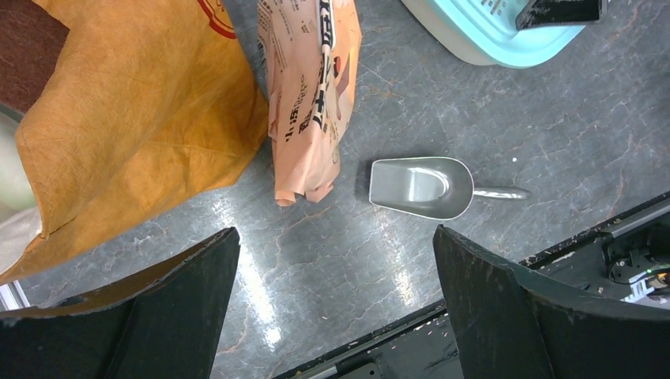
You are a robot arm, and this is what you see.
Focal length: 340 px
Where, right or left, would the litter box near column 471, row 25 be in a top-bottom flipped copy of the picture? right
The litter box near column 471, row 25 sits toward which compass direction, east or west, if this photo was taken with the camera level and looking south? west
